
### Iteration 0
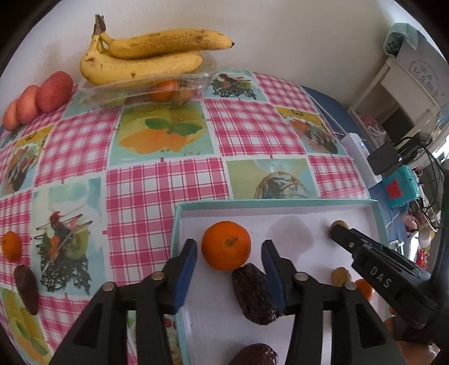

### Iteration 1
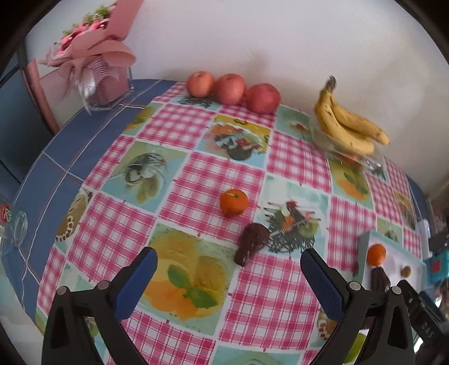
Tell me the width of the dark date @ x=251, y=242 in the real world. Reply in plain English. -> About 2.9 centimeters, judging by the image.
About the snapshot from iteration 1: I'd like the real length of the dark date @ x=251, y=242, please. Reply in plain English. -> Roughly 5.5 centimeters at its longest.
